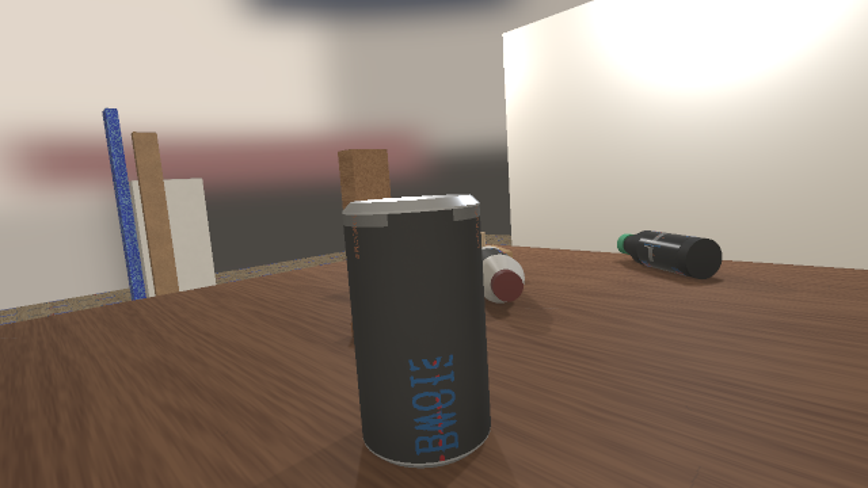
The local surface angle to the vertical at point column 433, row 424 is 0°.
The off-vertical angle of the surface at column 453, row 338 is 0°.
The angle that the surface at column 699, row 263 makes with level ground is 90°.
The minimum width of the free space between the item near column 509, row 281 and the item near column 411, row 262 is 183 mm.
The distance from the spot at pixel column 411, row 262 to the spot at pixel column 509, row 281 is 262 mm.
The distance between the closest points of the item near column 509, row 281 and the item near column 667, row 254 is 185 mm.
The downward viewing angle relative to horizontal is 7°.
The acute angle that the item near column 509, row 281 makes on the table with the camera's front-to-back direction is 3°.
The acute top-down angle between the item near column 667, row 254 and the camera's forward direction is 10°.
